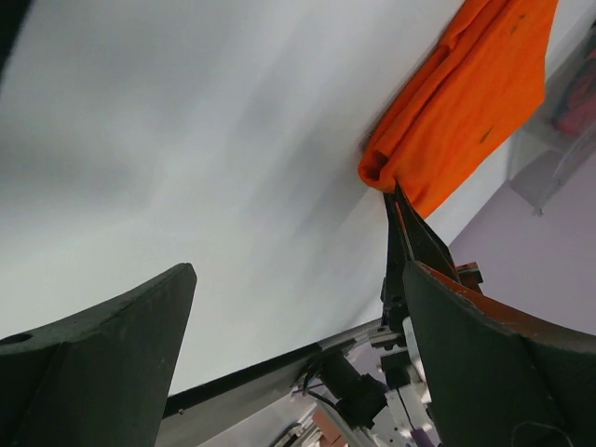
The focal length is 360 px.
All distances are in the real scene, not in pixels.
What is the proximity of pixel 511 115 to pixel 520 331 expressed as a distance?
364 mm

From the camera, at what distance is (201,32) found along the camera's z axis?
13.0 centimetres

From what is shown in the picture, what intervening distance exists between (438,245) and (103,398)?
24.4 centimetres

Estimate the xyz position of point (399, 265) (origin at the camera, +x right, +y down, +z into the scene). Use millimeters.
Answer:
(73, 30, 273)

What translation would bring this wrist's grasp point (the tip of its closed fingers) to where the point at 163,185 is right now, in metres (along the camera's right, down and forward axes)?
(-0.061, -0.036, 0.015)

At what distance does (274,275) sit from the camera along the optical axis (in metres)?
0.306

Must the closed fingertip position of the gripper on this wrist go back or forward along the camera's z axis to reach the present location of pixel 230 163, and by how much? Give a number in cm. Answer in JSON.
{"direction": "forward", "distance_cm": 3.5}

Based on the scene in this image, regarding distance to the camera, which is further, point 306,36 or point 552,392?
point 306,36

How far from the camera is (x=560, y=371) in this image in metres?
0.060

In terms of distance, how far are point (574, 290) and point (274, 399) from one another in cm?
65.7

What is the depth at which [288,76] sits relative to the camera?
0.172m

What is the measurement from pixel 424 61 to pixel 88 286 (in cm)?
24.5

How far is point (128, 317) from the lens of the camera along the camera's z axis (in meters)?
0.093

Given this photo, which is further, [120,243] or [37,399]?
[120,243]

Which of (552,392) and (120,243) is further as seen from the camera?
(120,243)

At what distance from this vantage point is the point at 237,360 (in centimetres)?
38.5

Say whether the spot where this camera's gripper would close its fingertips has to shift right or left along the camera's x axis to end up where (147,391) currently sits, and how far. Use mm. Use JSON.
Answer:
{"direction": "left", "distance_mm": 43}

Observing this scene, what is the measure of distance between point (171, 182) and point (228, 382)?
327 millimetres

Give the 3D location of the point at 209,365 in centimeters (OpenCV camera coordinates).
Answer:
(-8.6, 13.1, 34.2)

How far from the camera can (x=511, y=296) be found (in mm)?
816

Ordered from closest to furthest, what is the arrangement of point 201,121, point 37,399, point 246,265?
point 37,399 → point 201,121 → point 246,265

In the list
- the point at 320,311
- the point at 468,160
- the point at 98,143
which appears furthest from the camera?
the point at 320,311

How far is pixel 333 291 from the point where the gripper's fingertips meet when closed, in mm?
319

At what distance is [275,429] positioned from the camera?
2.796 ft

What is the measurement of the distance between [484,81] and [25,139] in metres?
0.297

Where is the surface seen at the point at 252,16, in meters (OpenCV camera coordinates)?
(-0.019, -0.081, 0.139)

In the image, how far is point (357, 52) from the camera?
193mm
